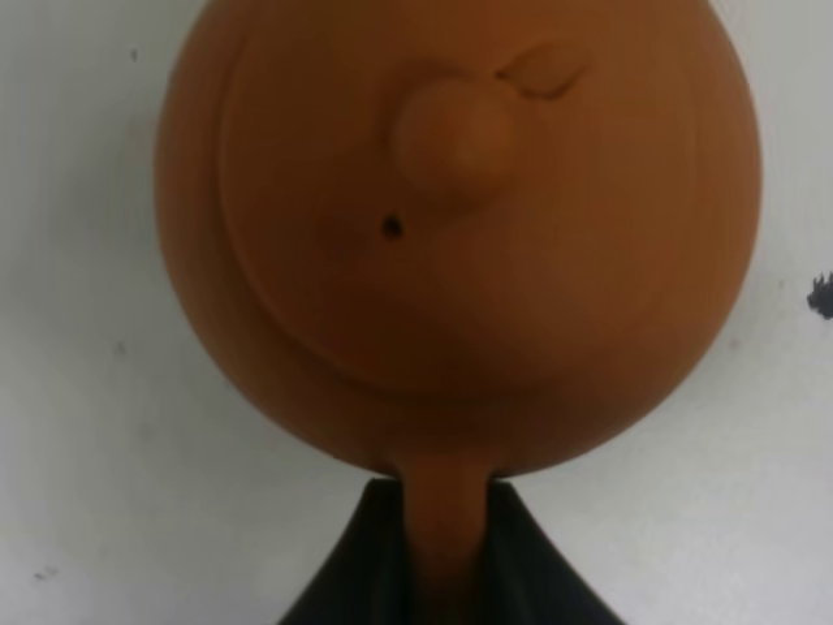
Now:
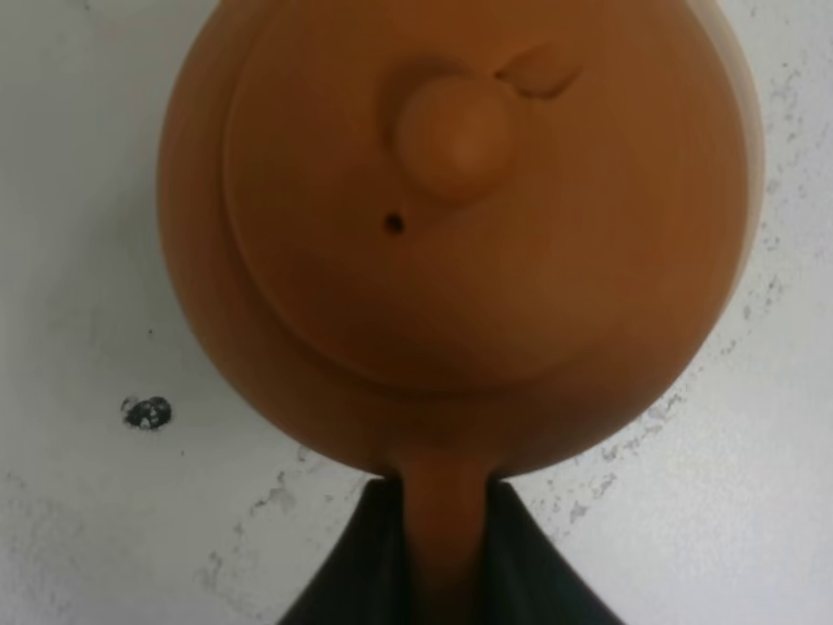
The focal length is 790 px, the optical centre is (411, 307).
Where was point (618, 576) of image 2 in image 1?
out of view
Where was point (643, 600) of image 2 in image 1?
out of view
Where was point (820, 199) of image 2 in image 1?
out of view
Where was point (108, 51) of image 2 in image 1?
out of view
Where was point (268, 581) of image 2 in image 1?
out of view
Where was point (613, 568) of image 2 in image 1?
out of view
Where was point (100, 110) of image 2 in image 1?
out of view
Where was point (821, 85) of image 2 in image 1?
out of view
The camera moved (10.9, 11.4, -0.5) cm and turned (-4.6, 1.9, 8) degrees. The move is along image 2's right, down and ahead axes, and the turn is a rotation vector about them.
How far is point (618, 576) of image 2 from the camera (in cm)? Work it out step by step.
Same point in image 1: out of view, so can't triangulate
Depth by eye ~ 17.9 cm
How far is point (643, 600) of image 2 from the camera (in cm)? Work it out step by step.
Same point in image 1: out of view, so can't triangulate
Depth by eye ~ 17.9 cm
